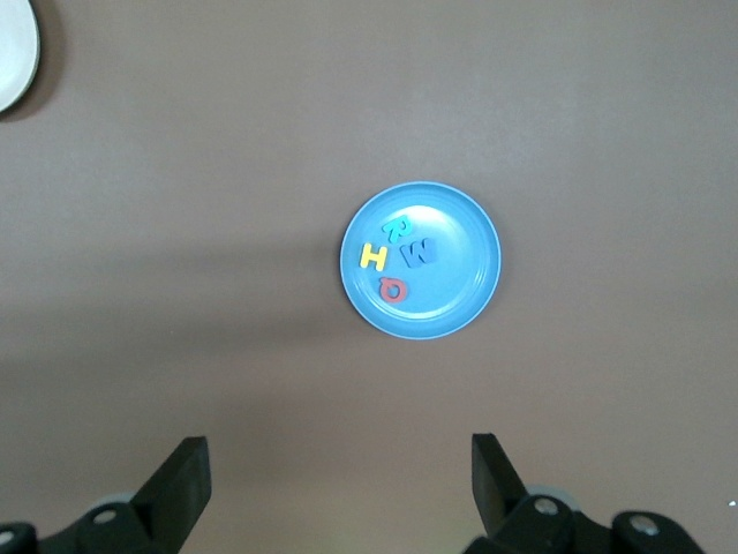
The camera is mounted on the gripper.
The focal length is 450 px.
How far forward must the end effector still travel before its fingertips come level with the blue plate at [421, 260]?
40.7 centimetres forward.

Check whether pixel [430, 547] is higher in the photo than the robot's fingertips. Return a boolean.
False.

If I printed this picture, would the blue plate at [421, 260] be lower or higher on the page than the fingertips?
Higher.

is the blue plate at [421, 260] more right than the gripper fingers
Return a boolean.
True

